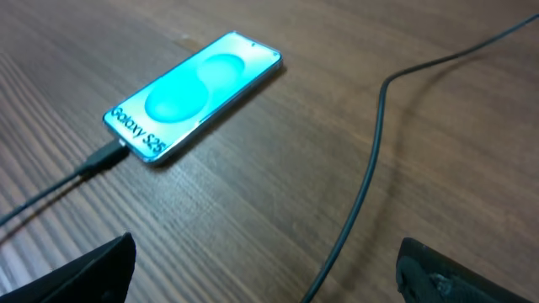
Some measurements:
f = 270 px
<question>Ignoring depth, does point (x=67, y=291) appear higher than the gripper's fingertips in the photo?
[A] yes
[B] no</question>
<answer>[B]</answer>
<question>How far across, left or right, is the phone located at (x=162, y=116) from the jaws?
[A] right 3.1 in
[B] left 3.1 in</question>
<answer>[B]</answer>
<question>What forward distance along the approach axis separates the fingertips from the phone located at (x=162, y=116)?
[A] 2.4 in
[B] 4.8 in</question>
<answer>[B]</answer>
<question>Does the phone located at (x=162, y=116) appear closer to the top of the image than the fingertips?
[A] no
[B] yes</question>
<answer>[B]</answer>
